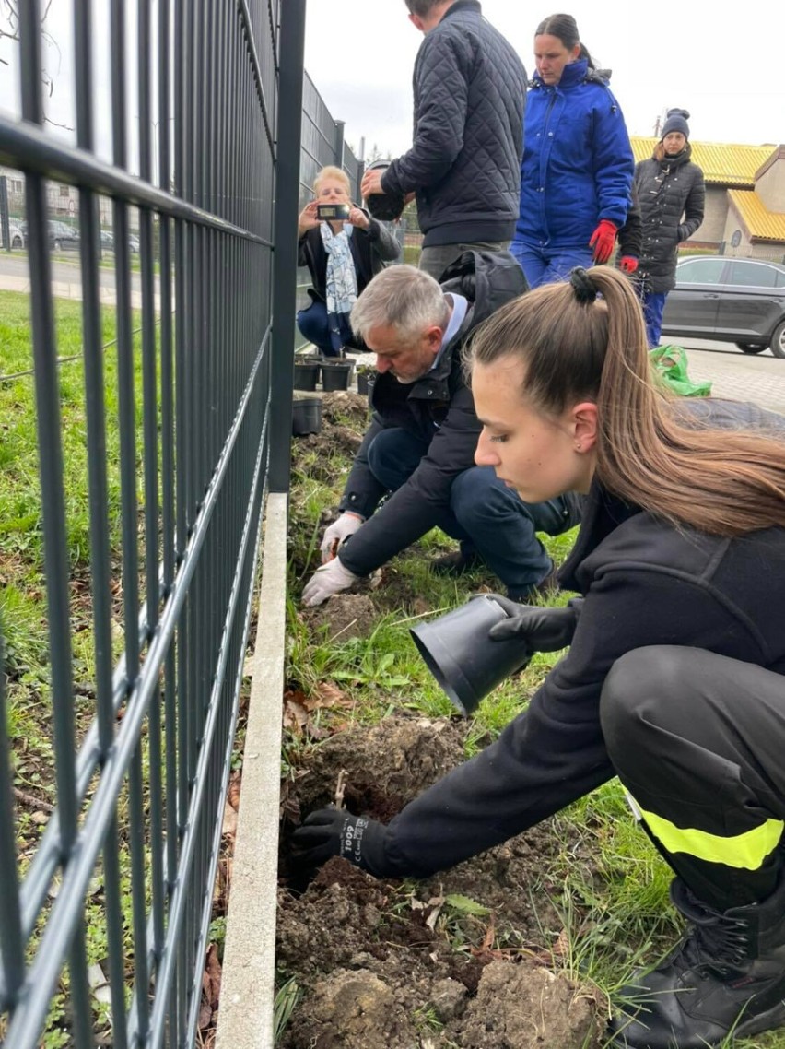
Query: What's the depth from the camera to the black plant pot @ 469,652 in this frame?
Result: Around 2.7 metres
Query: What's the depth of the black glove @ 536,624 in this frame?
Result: Around 2.7 metres
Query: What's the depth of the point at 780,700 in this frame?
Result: Around 2.3 metres
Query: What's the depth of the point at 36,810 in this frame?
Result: Around 2.4 metres
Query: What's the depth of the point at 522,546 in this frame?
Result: Around 3.5 metres
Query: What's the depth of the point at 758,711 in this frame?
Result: Around 2.3 metres
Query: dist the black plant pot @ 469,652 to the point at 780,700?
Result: Around 0.6 metres
